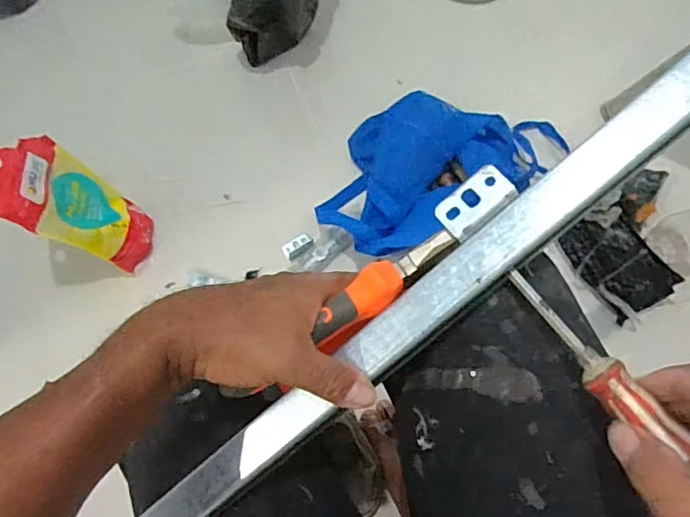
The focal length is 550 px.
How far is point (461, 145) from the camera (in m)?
0.820
